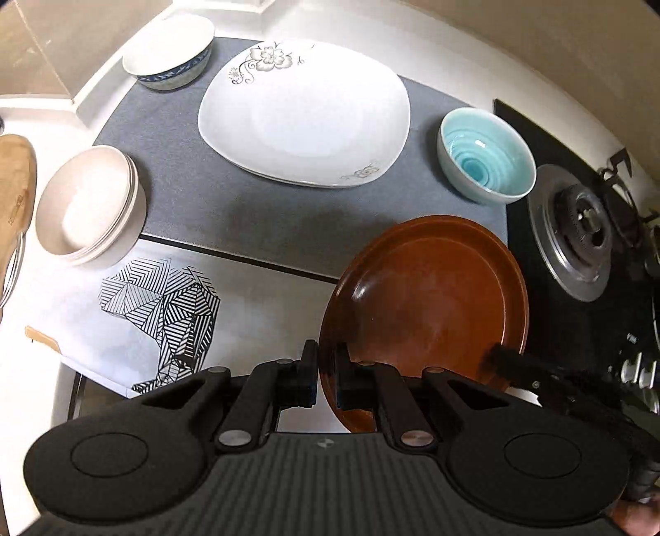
est. distance the blue-rimmed white bowl @ (169,52) to the grey mat @ (198,198):
17.8 centimetres.
the gas stove burner @ (578,231) distance from lens:
28.5 centimetres.
further back: the brown plate @ (429,305) or the grey mat @ (198,198):
The grey mat.
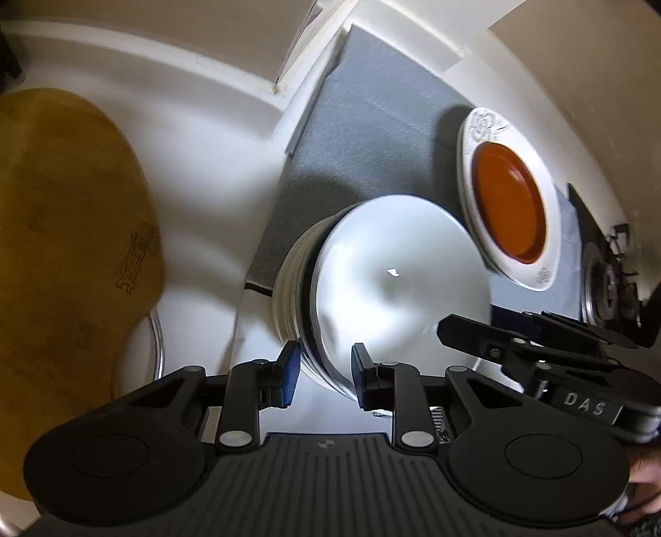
est. distance the wooden cutting board @ (70,256) to the white floral plate @ (508,198):
43.1 centimetres.
pixel (545,306) distance from lens:
36.0 centimetres.
further back: the white floral plate @ (508,198) or the wooden cutting board @ (70,256):
The white floral plate.
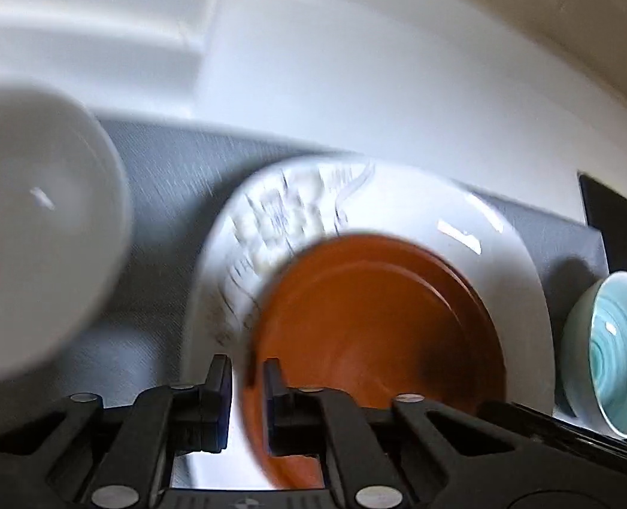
est. distance the white flower-patterned plate @ (511,269) to the brown plate @ (379,335):
9.4 centimetres.
the grey mat @ (169,161) distance from lens:
21.9 centimetres.
further back: pixel (29,49) or the white flower-patterned plate @ (511,269):
The white flower-patterned plate @ (511,269).
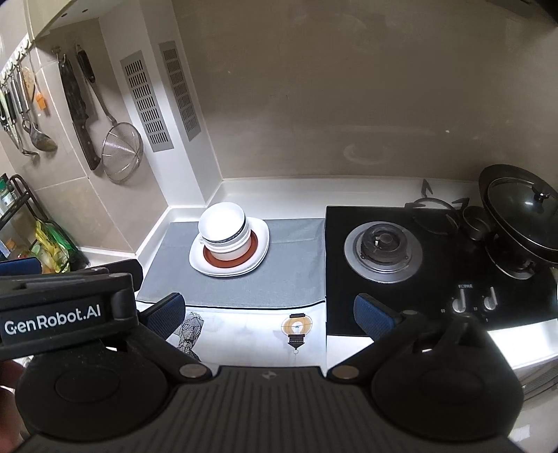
est. distance pixel (489,250) to the black gas hob @ (383,247):
33.1 centimetres.
the black gas hob @ (383,247) distance from lens:
58.4 centimetres.
further back: pixel (174,356) or pixel (488,316):
Pixel (488,316).
